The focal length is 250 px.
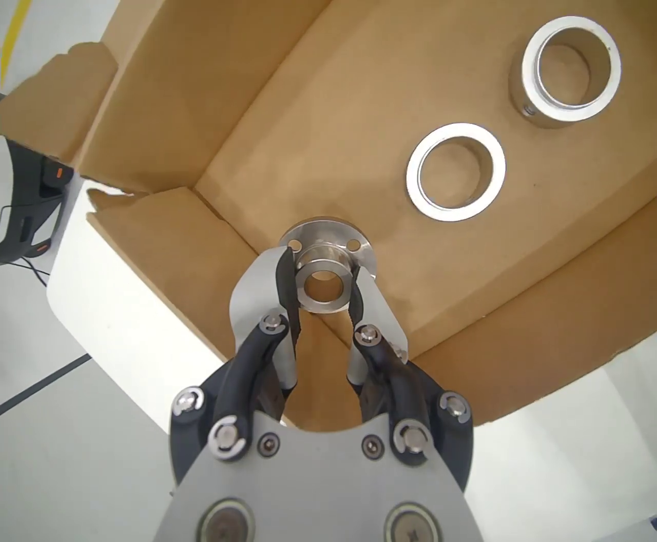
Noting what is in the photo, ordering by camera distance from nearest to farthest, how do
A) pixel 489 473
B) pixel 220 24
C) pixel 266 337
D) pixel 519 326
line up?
pixel 266 337 → pixel 220 24 → pixel 519 326 → pixel 489 473

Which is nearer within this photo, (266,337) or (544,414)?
(266,337)

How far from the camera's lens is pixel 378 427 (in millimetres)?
63

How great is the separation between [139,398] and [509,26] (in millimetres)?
442

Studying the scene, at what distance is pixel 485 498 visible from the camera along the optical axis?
20.8cm

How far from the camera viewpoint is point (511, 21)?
4.26 inches

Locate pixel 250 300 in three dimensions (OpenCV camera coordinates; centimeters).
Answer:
(-2.4, 0.9, 8.5)

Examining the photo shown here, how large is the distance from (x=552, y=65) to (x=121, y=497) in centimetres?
72.2

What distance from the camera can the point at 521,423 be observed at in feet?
0.577

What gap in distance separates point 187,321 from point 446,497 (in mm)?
129

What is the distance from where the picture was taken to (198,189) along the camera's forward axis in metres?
0.176

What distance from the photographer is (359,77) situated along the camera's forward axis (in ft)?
0.439

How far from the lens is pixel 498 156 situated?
4.72 inches

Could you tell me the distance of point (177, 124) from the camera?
135 mm

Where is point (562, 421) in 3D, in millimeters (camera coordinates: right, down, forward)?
(183, 111, 168)

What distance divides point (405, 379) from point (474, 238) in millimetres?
111

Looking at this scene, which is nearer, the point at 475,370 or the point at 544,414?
the point at 475,370

